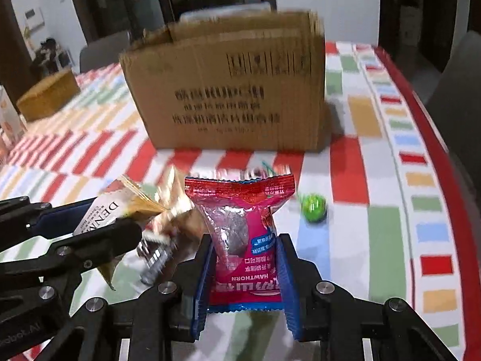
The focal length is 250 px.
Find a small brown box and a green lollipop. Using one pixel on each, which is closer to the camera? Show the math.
Small brown box: pixel (47, 95), depth ≈ 54.8 cm
Green lollipop: pixel (312, 206), depth ≈ 22.1 cm
Depths: 22.1 < 54.8
Closer to the camera: green lollipop
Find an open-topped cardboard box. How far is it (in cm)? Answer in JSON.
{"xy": [230, 91], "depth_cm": 25.1}
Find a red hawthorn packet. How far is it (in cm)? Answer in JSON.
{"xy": [242, 214], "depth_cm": 11.0}
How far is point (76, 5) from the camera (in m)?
1.280
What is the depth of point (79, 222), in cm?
12.8
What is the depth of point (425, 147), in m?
0.276
